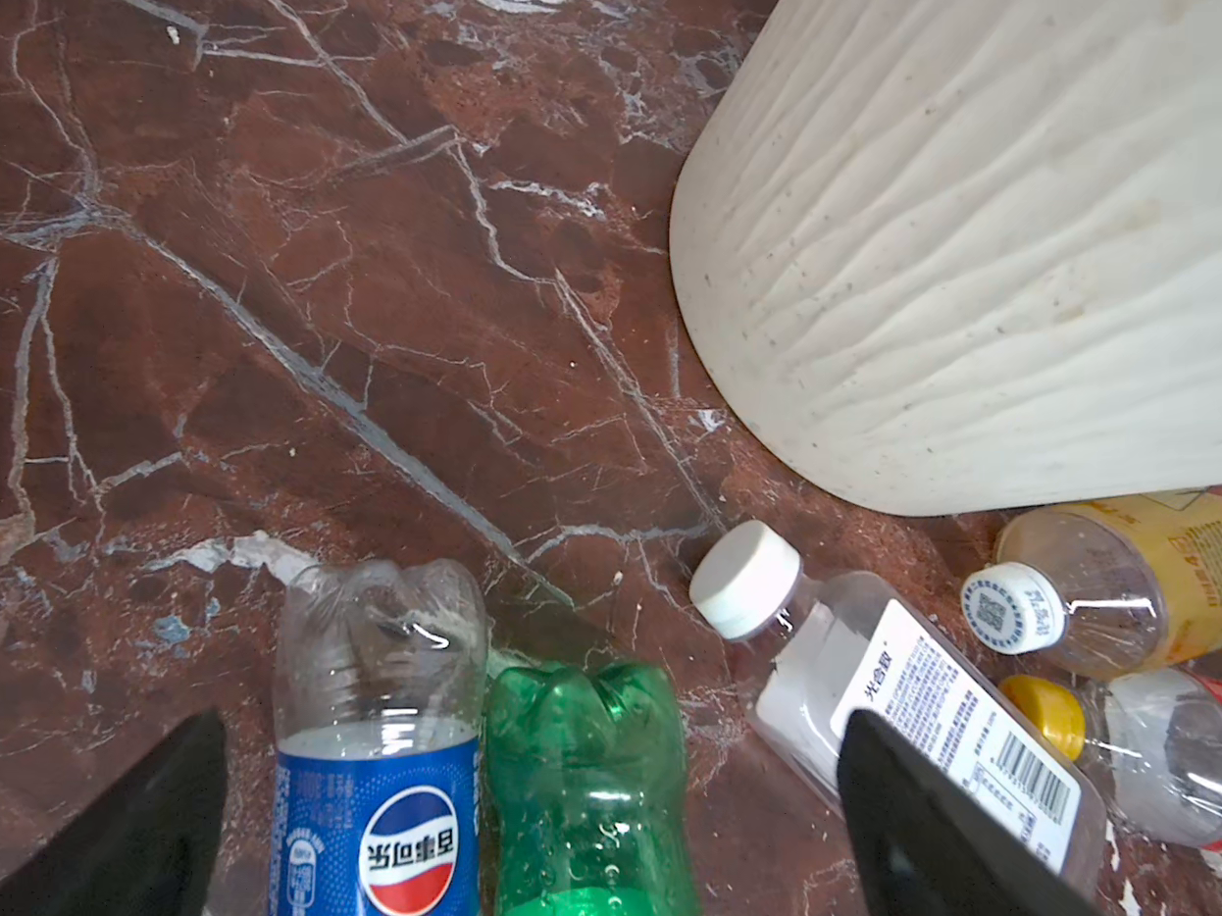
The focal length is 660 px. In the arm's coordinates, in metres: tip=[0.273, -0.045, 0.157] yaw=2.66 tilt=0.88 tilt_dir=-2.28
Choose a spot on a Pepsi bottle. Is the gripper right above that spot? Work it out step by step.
Pepsi bottle: at (375, 823)
Going straight down, the gripper lands at: (431, 714)
Gap right in the image: about -0.013 m
Gap up in the image: about -0.023 m
Image right, in the arm's axes = (cos(yaw), sin(yaw)) = (cos(2.66), sin(2.66)) = (-0.886, 0.463)
Image up, in the arm's axes = (-sin(yaw), cos(yaw)) = (-0.463, -0.886)
Move = gap right * image right + gap up * image up = -0.013 * (-0.886, 0.463) + (-0.023) * (-0.463, -0.886) = (0.022, 0.014) m
Goal = tip + move = (0.273, -0.045) + (0.022, 0.014) = (0.295, -0.031) m
Length of the move = sqrt(0.022^2 + 0.014^2) = 0.026 m
Lined up (within 0.02 m)? 0.026 >= 0.02, so no
